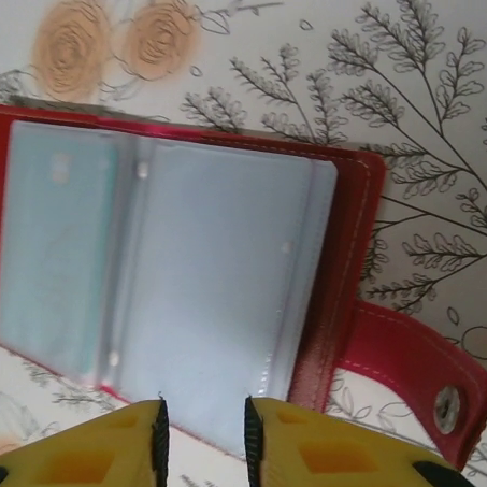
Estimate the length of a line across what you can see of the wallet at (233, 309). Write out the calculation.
Physical span ≈ 10.1 cm
Edge pixels: (216, 446), (256, 137)
Span in the image = √((256 - 216)² + (446 - 137)²) = 312 px
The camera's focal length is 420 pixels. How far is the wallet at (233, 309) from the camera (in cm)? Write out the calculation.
Distance from the camera = focal length × physical span / span in the image = 420 × 10.1 / 312 = 13.6 cm
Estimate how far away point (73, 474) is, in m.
0.070
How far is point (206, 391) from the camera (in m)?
0.139
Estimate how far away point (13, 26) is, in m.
0.179
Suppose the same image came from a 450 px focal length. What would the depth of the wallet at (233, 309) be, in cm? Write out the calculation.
Distance from the camera = focal length × physical span / span in the image = 450 × 10.1 / 312 = 14.6 cm
